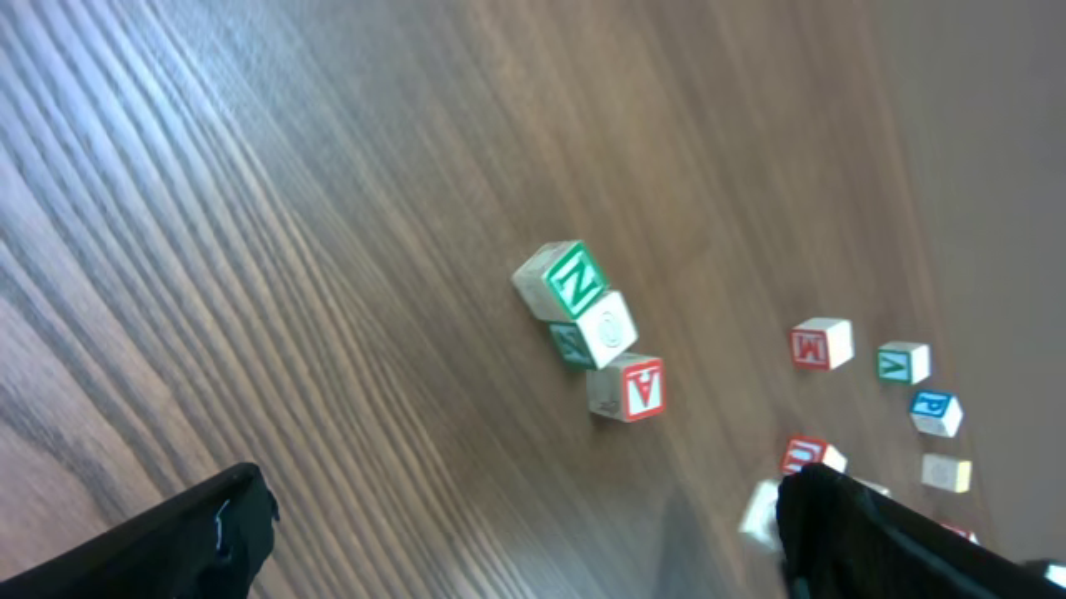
Starting at the red-faced cube at 808,450 and applying the offset to the green-faced cube at 593,338 twice, on which side of the green-faced cube at 593,338 do you land, left or right? left
Turn the photo upside down with a half-turn. Is the green-faced cube at 593,338 then to the left or right of the red-faced cube at 808,450? right
Cropping in from just one edge, from which edge, bottom or top, would the green-faced cube at 593,338 survive longer than the red-faced cube at 808,450? bottom
Rotating the image by a full turn, which half holds the white cube at 945,471, left or right? right
A rangefinder aimed at the red-faced cube at 808,450 accidentally measured the green-faced cube at 593,338 instead. Is the resulting reading for the red-faced cube at 808,450 too high or too low? too low
